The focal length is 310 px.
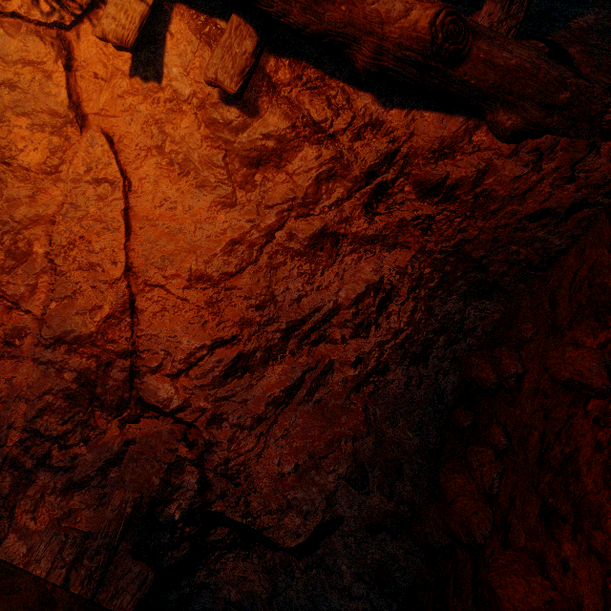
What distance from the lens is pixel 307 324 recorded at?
88.1 inches

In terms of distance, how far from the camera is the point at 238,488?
2.07 metres

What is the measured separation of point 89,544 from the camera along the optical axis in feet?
6.64

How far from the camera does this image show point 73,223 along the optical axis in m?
2.09

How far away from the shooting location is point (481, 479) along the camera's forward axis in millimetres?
1475

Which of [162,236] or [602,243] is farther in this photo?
[162,236]

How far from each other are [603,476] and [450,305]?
4.31 feet

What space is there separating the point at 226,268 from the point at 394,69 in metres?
1.50

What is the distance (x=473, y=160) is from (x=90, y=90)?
260 cm

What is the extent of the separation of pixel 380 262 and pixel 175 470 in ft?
6.71

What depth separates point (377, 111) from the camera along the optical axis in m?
1.87

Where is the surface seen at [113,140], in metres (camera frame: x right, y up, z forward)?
(-1.38, 1.18, 2.19)

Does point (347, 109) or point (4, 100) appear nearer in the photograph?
point (347, 109)

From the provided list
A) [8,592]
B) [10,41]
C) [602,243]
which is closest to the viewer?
[602,243]

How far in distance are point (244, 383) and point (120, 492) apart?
94 cm

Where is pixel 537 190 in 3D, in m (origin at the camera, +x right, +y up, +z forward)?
(1.28, 0.64, 1.69)

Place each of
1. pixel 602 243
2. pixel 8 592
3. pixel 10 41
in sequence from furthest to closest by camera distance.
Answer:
pixel 10 41 > pixel 8 592 > pixel 602 243

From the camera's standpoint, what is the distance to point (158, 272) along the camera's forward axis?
200 cm

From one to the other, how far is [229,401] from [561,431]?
1.80 meters

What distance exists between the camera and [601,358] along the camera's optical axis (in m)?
1.21

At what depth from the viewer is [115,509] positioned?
1.83 m

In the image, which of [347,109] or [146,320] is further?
[146,320]

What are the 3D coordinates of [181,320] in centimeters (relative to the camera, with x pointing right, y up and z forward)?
(-81, -10, 200)
